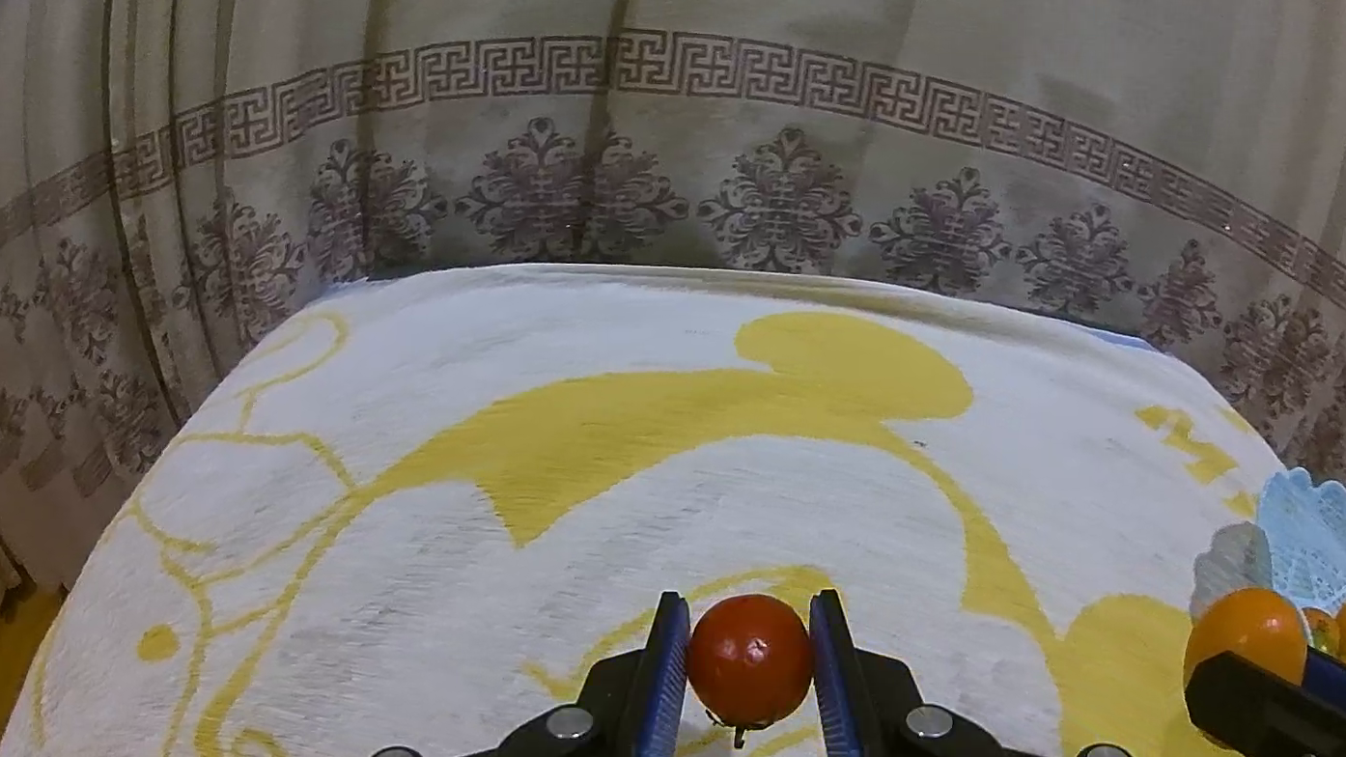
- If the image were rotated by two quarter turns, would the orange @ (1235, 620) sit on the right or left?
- left
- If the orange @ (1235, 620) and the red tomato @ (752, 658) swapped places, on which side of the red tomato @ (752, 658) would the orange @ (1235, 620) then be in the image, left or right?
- left
